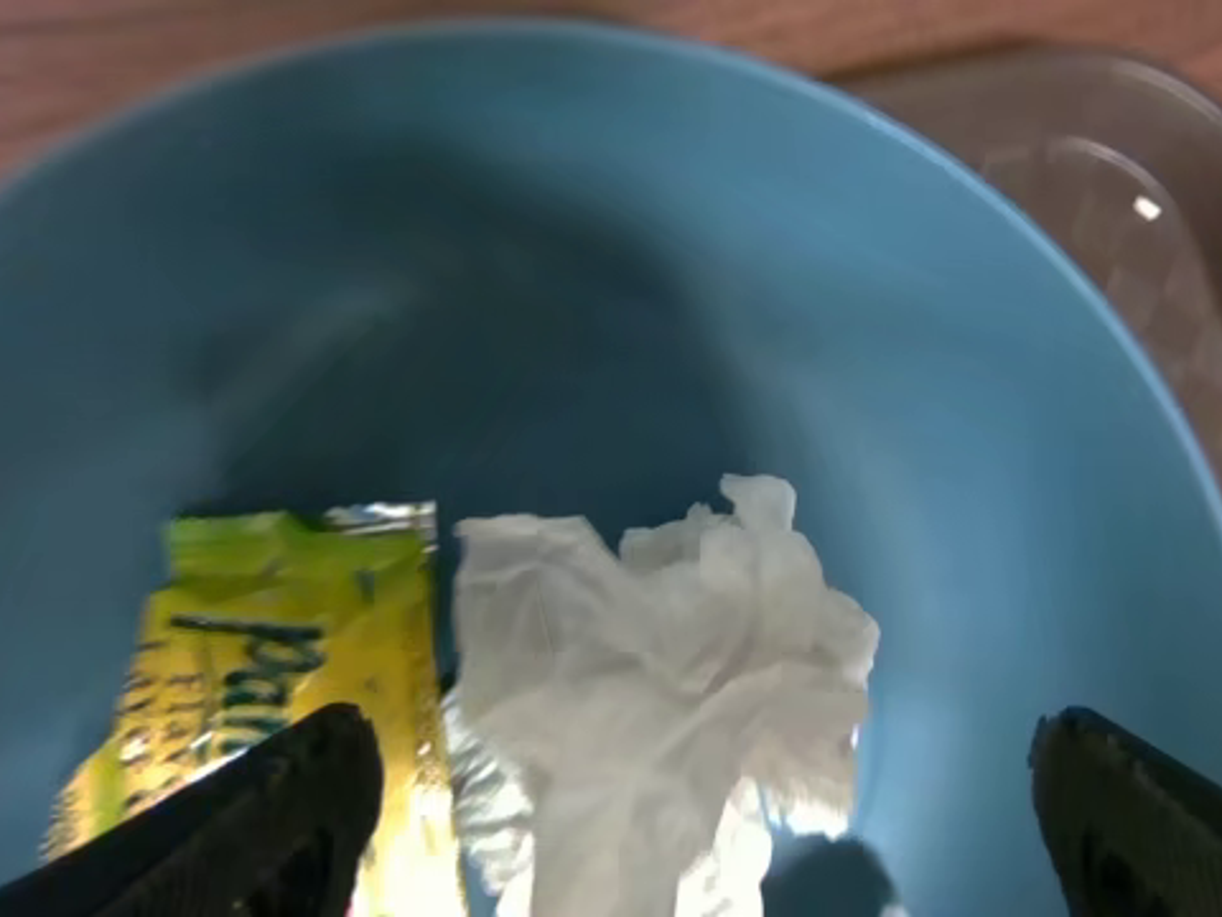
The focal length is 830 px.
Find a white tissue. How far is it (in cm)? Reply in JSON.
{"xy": [668, 661], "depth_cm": 12.8}
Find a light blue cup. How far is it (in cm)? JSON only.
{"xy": [515, 266], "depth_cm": 14.7}
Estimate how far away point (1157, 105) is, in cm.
18.1
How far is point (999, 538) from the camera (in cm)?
14.9
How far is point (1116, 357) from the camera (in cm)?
12.4
